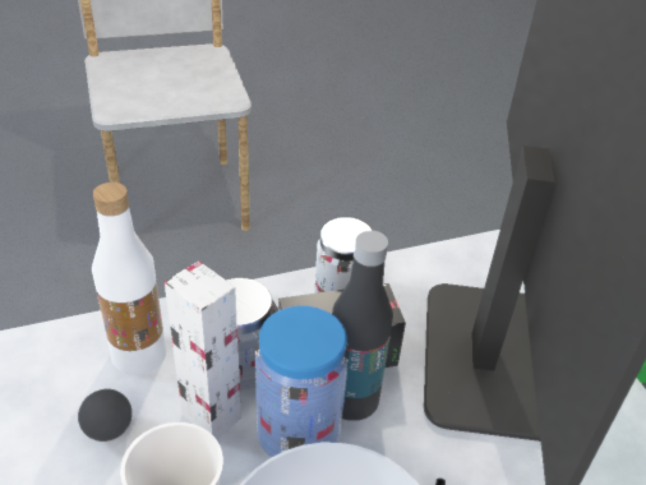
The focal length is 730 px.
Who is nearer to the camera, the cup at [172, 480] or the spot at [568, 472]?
The spot at [568, 472]
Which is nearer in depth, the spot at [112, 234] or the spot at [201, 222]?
The spot at [112, 234]
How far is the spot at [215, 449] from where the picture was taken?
~655 mm
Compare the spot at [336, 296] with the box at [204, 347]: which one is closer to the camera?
The box at [204, 347]
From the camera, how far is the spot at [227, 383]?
~724 mm
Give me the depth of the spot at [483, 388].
~813 mm
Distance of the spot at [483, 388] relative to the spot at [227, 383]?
~288 mm
